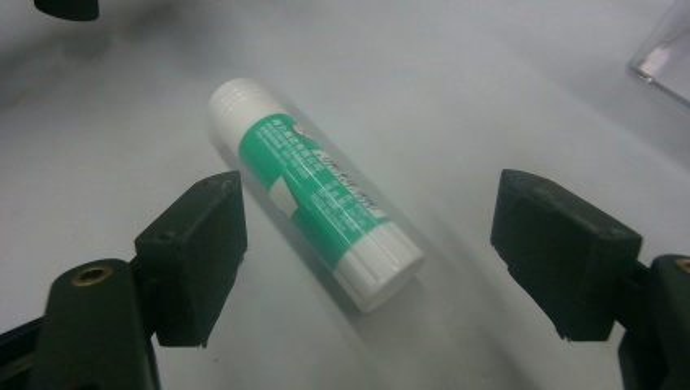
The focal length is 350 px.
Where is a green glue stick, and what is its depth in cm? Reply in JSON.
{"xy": [371, 257], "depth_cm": 9.7}
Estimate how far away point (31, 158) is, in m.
0.153
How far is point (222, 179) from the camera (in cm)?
9.4
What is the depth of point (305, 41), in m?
0.177
